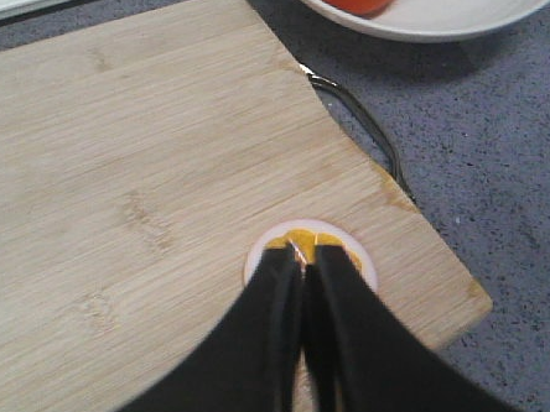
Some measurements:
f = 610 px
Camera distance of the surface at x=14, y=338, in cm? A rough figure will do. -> approximately 25cm
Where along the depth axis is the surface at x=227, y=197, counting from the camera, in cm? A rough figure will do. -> approximately 29cm
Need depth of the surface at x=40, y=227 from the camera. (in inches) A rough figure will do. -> approximately 11in
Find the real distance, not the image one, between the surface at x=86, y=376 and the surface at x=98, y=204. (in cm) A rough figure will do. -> approximately 8cm
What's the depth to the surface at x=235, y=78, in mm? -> approximately 328mm
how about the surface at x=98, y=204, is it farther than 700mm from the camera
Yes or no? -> no
